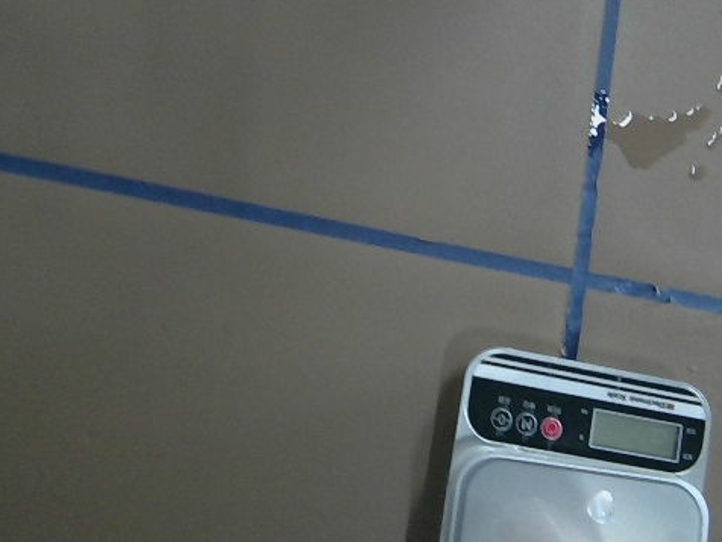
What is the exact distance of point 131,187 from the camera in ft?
1.33

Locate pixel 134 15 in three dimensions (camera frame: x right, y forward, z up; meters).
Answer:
(-0.129, 0.412, 0.145)

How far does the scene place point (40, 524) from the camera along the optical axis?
0.39 meters

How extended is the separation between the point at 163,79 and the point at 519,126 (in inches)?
8.29

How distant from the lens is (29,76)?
0.41m

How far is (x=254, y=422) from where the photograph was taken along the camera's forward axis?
399 mm

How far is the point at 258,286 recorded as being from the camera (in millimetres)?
405

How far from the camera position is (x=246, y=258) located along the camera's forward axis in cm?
40.6

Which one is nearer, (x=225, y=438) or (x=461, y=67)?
(x=225, y=438)

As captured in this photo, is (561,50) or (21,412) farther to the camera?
(561,50)

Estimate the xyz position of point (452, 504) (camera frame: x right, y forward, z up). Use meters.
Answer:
(0.048, 0.370, -0.123)

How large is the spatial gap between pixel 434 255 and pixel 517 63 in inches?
5.16

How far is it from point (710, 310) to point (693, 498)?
11.7cm

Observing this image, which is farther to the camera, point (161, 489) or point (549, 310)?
point (549, 310)

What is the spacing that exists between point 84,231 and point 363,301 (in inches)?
6.25

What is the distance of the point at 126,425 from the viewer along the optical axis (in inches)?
15.49

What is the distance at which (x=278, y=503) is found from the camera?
39.6 cm

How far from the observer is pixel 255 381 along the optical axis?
401 mm

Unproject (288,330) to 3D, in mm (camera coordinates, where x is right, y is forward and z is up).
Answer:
(-41, 405, -34)

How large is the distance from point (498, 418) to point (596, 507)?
0.07 m

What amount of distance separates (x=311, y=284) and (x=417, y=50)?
155 mm
